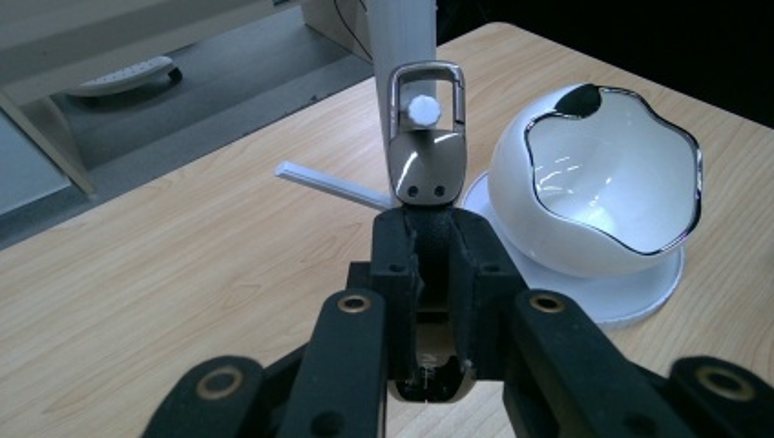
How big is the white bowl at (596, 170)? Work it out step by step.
Real size ~ 13.4 cm
Edge pixels: (490, 175), (700, 186)
Apparent size = sqrt((700 - 490)**2 + (186 - 175)**2) = 210 px
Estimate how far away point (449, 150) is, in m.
0.097
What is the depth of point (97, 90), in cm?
149.4
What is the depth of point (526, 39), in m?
0.540
